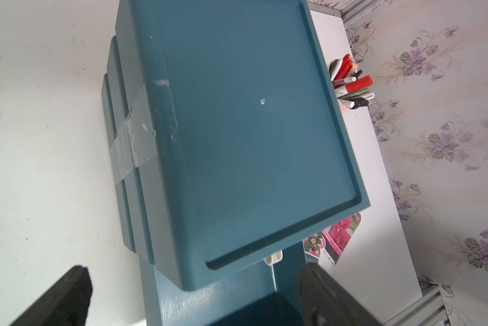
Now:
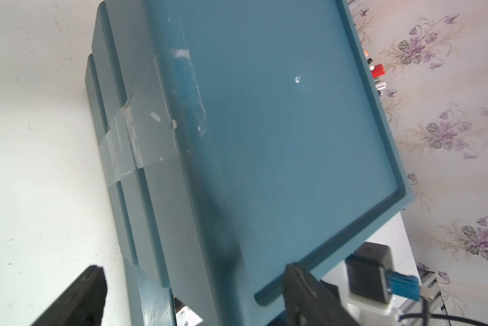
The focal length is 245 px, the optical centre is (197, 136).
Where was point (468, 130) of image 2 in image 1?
[469, 141]
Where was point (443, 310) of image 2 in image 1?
[446, 325]
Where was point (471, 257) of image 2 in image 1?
[475, 270]
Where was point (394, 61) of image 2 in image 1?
[396, 72]
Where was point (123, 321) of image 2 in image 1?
[119, 297]
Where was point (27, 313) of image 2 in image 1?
[39, 281]
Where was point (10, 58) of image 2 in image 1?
[34, 69]
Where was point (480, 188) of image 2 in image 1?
[482, 200]
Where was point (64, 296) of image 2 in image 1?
on the gripper
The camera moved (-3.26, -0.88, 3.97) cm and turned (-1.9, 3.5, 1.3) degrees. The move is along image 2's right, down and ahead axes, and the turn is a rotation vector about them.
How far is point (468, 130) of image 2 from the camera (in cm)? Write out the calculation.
Same point in image 1: (469, 141)
Lens distortion: small
With the camera's turn undone = (469, 141) rotated by (1.9, -3.5, -1.3) degrees = (438, 127)
Disparity in x = 438 - 468 = -30 px
Pixels from centre = 438 - 197 = 241 px
Depth = (focal length × move right - pixels from centre × move ahead) / disparity = (245 × (-3.26) - 241 × 3.97) / (-30) = (-798.7 - 956.77) / (-30) = -1755.47 / (-30) = 58.5 cm
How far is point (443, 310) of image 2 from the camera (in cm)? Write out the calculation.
Same point in image 1: (446, 325)
Lens distortion: small, but non-square pixels can throw off triangulation
Depth by eye ≈ 61.8 cm
